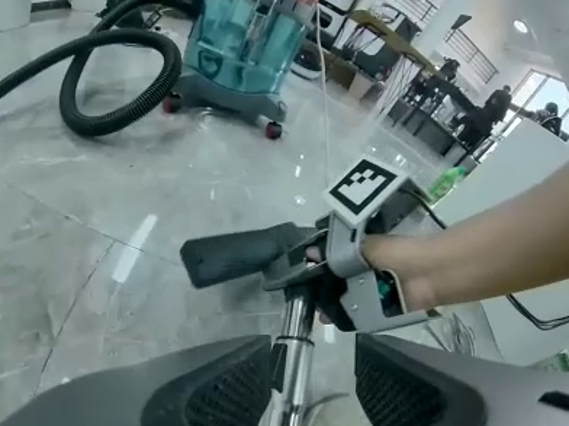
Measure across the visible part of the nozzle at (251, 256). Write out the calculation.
Physical size ≈ 4.4 cm
Endpoints: (245, 233), (255, 272)
Size in pixels = √((255 - 245)² + (272 - 233)²) = 40 px
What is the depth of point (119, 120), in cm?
28.7
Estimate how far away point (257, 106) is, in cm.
53.3
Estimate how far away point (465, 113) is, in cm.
246.6
